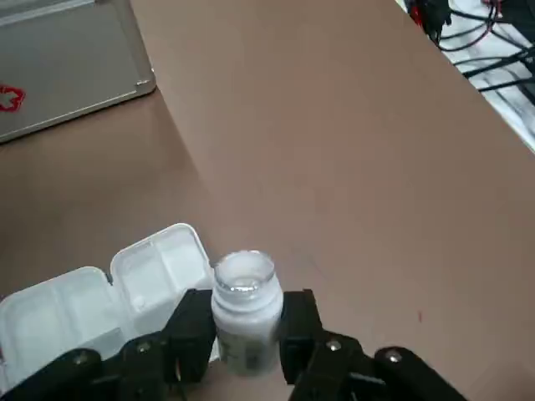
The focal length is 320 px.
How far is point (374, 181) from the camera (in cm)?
33.0
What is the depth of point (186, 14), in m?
0.389
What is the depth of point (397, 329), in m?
0.279
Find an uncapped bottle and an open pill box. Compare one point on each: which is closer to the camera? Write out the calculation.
Uncapped bottle: at (244, 305), depth ≈ 11.5 cm
Open pill box: at (125, 288), depth ≈ 25.7 cm
Depths: 11.5 < 25.7
Closer to the camera: uncapped bottle
